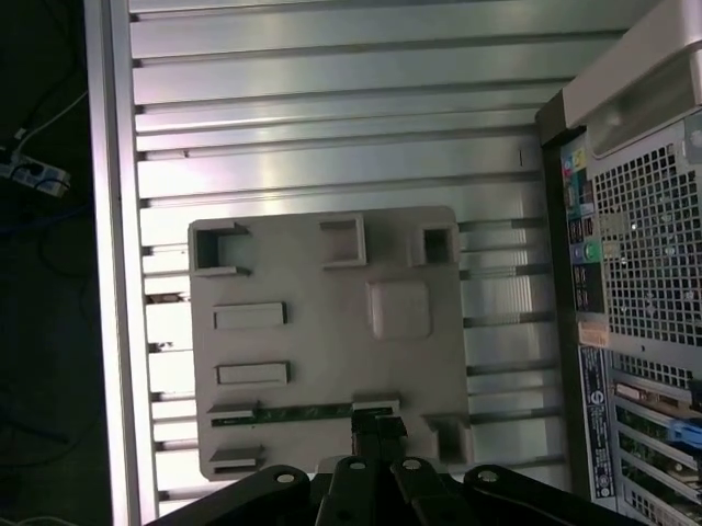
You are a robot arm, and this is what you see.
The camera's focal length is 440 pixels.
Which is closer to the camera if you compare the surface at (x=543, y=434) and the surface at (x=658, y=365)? surface at (x=658, y=365)
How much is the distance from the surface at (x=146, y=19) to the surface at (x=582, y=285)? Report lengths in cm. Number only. 41.9
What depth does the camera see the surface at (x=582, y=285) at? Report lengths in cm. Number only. 33.1
